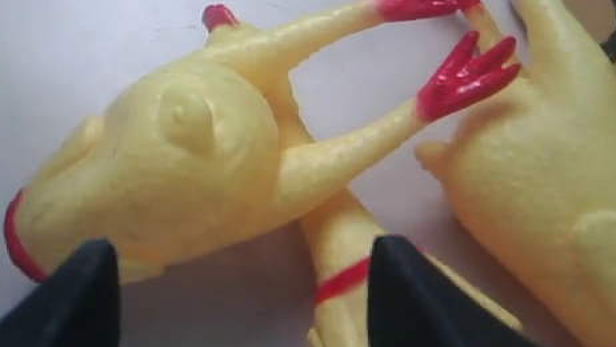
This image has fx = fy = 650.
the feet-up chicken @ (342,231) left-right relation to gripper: Right
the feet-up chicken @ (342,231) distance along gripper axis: 0.151 metres
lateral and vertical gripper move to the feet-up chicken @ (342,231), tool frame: Right by 0.046 metres and down by 0.080 metres
